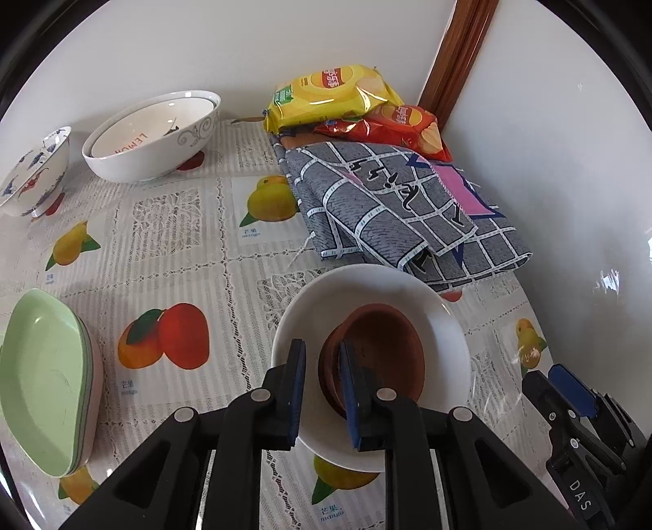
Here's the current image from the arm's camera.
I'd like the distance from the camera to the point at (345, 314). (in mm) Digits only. 158
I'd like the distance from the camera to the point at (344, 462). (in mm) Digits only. 97
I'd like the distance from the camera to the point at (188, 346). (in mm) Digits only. 163
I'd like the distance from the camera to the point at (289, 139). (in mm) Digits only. 301
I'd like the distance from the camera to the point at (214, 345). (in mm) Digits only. 168
